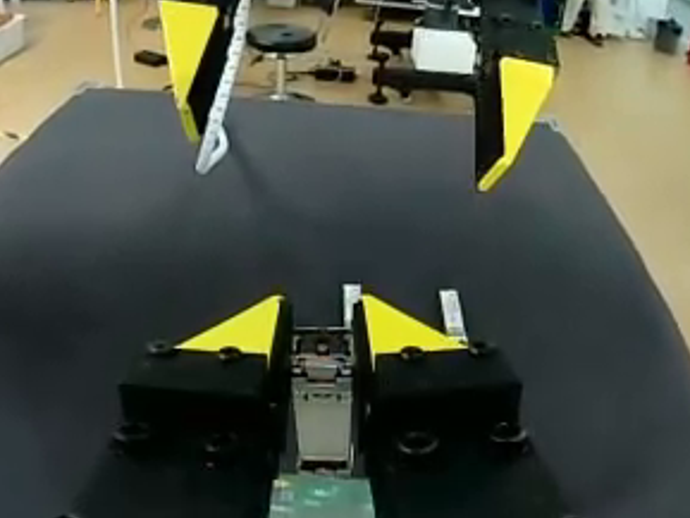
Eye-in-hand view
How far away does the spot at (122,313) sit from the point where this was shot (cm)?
Roughly 35.7cm.
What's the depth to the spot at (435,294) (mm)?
400mm.
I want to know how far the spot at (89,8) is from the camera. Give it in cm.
Around 319.2cm.
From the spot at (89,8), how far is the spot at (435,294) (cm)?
That's roughly 395.1cm.
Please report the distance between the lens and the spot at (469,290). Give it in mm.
I'd estimate 404mm.
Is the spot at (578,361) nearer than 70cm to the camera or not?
yes
